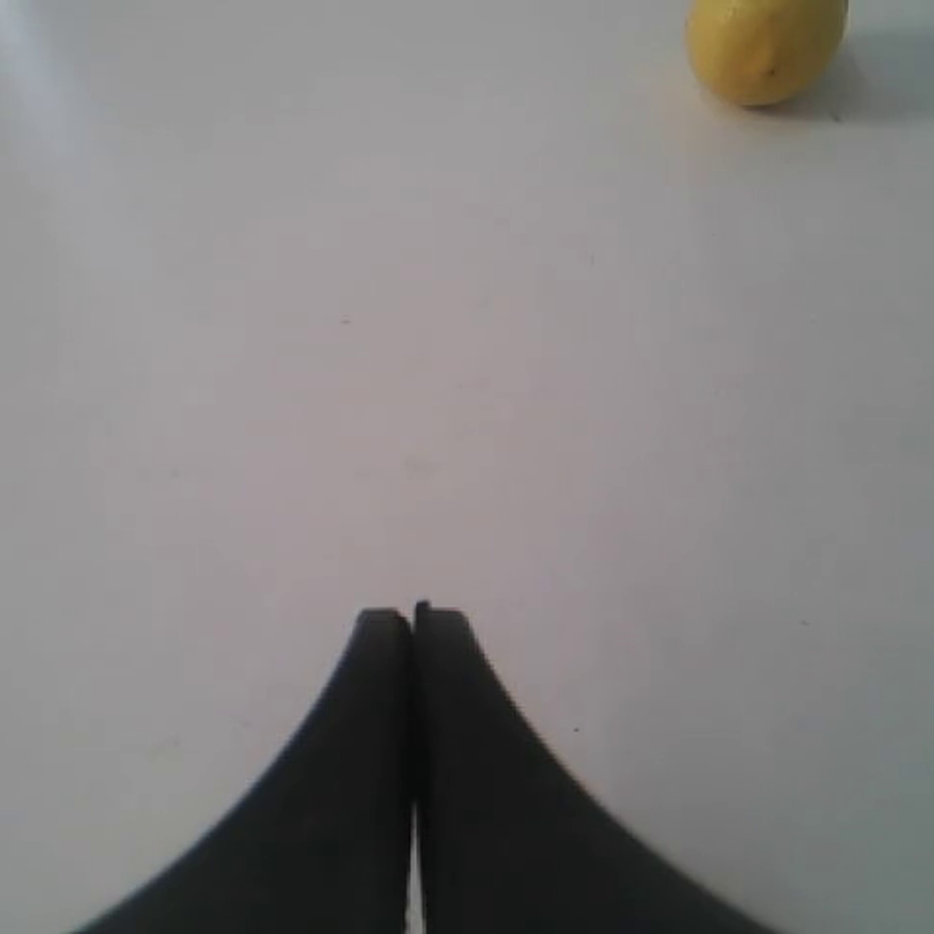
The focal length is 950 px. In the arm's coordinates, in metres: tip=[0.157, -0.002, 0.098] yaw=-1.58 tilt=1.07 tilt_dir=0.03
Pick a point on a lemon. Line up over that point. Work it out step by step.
Lemon: at (769, 43)
Where the gripper would land: (439, 907)
Offset right in the picture ~ 0.124 m
Offset up in the picture ~ 0.268 m
Picture right, in the arm's axes = (cos(yaw), sin(yaw)) = (cos(-1.58), sin(-1.58)) = (-0.009, -1.000)
Picture up, in the arm's axes = (-sin(yaw), cos(yaw)) = (1.000, -0.009)
Move = offset right * picture right + offset up * picture up = 0.124 * (-0.009, -1.000) + 0.268 * (1.000, -0.009) = (0.267, -0.126) m
Goal = tip + move = (0.157, -0.002) + (0.267, -0.126) = (0.424, -0.128) m
Length of the move = sqrt(0.267**2 + (-0.126)**2) = 0.295 m
Lined up before moving (within 0.02 m)? 0.295 >= 0.02, so no
